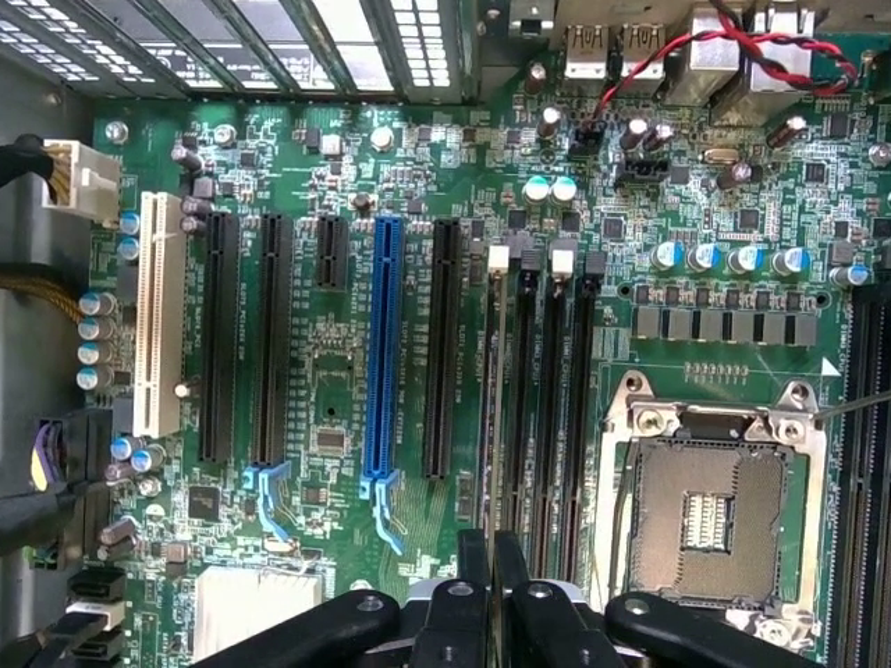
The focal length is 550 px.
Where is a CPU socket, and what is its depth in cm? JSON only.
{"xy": [710, 519], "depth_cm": 19.2}
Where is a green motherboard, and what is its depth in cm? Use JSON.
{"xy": [327, 377], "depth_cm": 20.2}
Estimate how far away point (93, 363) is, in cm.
20.0
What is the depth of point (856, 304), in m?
0.186
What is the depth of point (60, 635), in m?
0.190
